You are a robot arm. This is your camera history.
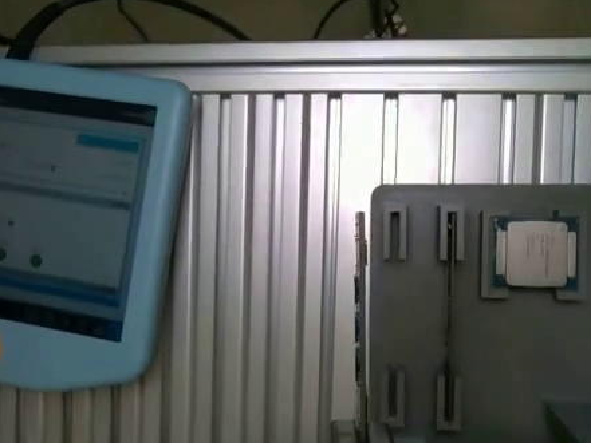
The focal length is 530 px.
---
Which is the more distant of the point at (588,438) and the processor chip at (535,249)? processor chip at (535,249)
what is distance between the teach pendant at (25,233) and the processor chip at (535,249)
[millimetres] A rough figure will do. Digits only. 349
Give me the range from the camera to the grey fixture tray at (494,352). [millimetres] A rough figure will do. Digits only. 348
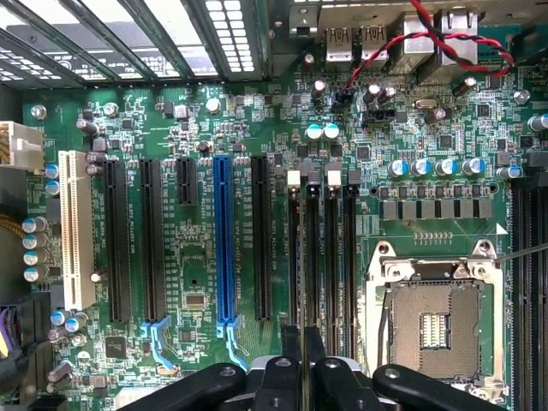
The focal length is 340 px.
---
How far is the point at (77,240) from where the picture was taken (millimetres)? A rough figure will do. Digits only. 180
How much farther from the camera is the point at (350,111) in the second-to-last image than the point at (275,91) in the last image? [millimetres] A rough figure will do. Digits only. 184
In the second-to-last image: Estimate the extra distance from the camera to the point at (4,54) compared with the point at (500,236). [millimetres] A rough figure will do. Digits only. 66
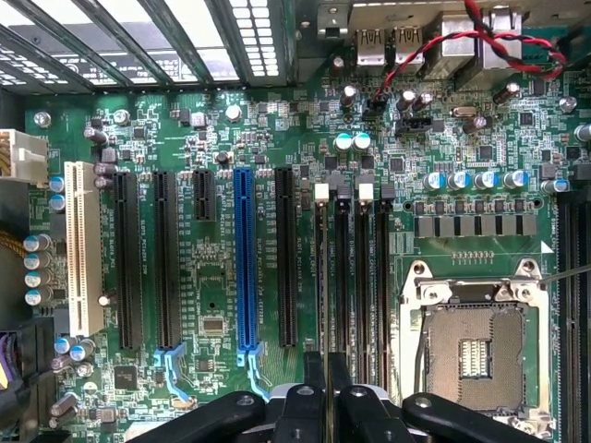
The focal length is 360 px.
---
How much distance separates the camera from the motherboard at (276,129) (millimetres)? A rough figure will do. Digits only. 188
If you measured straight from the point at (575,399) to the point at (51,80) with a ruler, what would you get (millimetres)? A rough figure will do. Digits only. 308
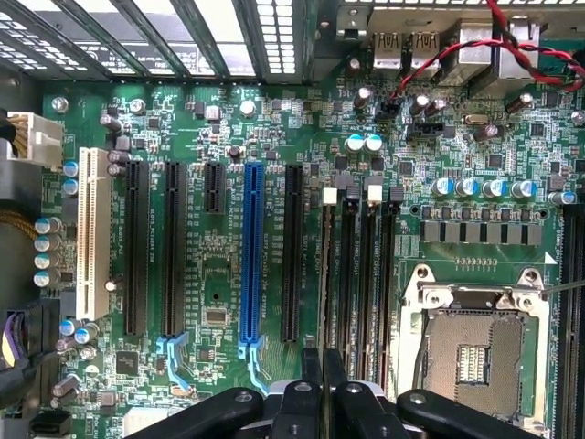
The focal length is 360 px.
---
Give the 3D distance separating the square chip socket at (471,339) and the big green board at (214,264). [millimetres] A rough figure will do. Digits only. 140
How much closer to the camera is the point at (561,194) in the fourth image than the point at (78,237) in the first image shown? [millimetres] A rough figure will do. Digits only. 192
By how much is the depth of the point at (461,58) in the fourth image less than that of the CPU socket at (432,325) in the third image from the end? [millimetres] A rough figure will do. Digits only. 31
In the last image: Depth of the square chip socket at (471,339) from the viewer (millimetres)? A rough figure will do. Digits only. 186
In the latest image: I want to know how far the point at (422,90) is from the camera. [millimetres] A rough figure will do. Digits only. 185
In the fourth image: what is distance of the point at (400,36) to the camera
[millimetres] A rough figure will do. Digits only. 169
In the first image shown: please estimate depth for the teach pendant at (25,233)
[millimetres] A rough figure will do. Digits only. 378
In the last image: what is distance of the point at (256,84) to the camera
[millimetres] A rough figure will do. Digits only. 188
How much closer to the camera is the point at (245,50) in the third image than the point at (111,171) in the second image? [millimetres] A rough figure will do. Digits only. 37
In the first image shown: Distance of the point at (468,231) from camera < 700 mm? Yes.
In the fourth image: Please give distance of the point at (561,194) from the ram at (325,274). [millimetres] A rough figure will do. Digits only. 124
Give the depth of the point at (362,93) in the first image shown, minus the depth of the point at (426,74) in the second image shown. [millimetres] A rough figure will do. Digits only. 198
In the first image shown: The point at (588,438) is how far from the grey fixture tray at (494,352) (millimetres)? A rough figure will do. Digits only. 82
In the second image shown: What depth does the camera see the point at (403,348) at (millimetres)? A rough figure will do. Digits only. 189
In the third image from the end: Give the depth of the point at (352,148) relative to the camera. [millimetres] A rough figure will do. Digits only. 189
